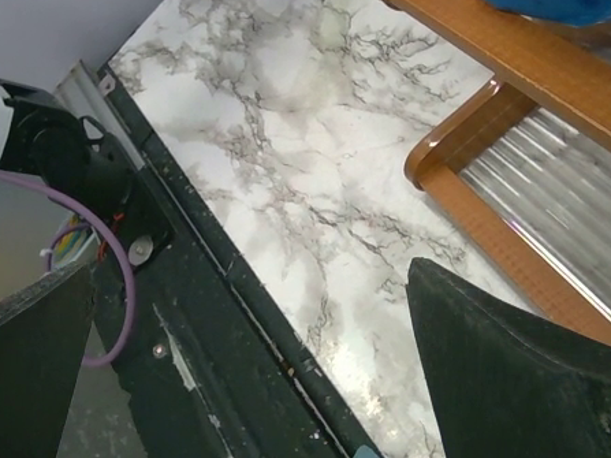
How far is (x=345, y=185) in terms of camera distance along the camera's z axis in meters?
0.41

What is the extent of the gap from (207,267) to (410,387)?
7.87 inches

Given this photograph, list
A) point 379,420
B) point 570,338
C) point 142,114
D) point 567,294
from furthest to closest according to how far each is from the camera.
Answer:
1. point 142,114
2. point 379,420
3. point 567,294
4. point 570,338

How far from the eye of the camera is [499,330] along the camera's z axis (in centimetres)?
9.4

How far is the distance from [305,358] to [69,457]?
0.748ft

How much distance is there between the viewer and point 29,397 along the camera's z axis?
0.349ft

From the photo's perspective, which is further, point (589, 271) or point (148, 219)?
point (148, 219)

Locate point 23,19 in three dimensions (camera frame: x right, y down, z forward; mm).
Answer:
(-362, -268, 649)

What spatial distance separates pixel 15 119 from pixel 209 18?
0.27 meters

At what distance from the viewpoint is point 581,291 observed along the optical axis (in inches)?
11.74

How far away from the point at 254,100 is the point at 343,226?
0.17 metres

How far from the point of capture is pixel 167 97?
1.892 feet

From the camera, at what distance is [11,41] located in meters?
0.66

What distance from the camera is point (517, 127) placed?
13.87 inches

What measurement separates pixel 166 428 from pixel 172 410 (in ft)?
0.04

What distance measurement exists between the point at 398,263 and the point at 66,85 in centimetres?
57.3

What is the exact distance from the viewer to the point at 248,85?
512 mm

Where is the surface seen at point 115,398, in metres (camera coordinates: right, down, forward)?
(-0.157, 0.140, 0.439)

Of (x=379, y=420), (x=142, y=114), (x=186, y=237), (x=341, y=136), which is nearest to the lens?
(x=379, y=420)

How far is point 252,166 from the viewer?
1.530 feet

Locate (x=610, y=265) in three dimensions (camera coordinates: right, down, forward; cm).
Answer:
(16.2, 1.9, 29.6)

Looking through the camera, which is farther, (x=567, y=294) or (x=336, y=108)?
(x=336, y=108)

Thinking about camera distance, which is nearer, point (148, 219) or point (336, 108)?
point (336, 108)
